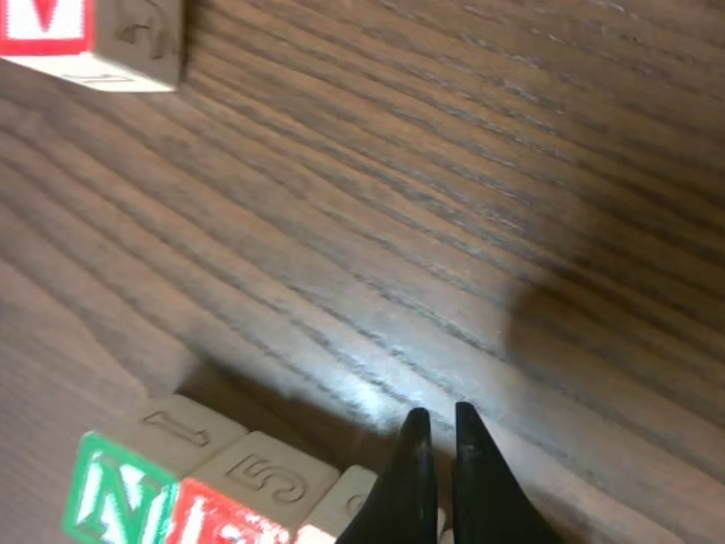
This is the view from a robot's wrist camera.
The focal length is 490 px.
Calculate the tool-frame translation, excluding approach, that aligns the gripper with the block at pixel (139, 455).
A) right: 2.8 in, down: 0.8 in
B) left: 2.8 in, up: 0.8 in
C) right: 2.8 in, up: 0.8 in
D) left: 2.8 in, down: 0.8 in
D

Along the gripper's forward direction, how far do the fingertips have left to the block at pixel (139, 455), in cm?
1.8 cm

